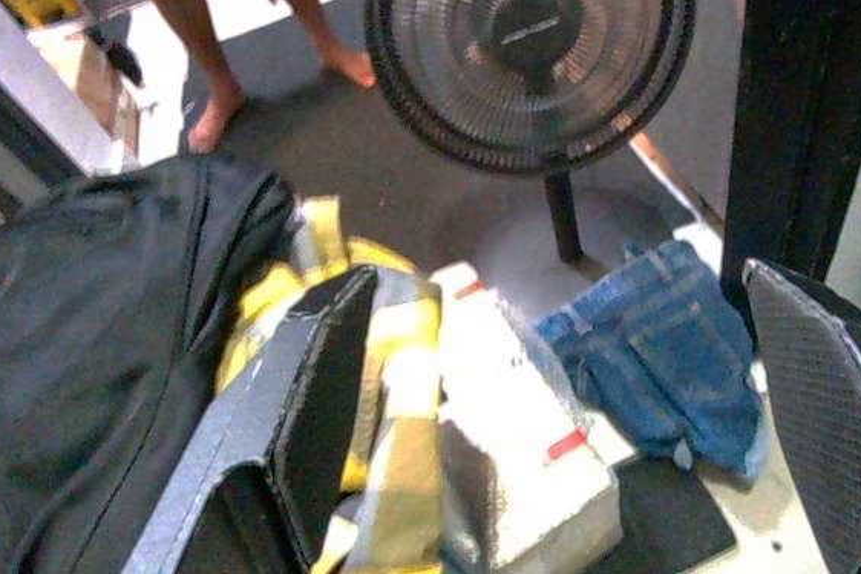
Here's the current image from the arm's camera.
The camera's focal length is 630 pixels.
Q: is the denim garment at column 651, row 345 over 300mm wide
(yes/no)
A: no
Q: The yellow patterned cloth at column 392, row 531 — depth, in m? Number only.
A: 0.272
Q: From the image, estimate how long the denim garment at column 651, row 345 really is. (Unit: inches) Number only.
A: 11.6
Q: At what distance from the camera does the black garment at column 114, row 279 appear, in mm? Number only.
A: 310
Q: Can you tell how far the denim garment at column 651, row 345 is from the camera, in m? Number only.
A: 0.791
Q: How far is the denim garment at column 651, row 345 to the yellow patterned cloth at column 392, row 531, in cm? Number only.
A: 57.9
